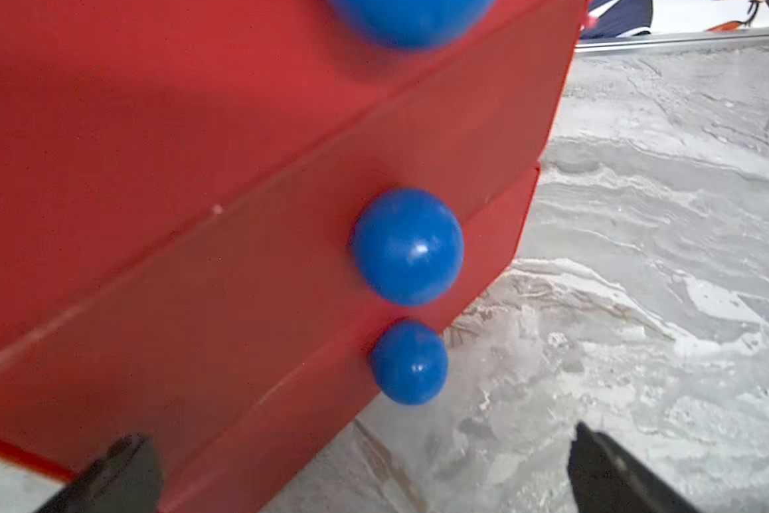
Q1. How close are the fingertips to the lowest knob, distance-wise?
1. 7 cm
2. 12 cm
3. 5 cm
A1. 1

Q2. How close are the fingertips to the red drawer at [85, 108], distance-wise?
1. 8 cm
2. 12 cm
A2. 1

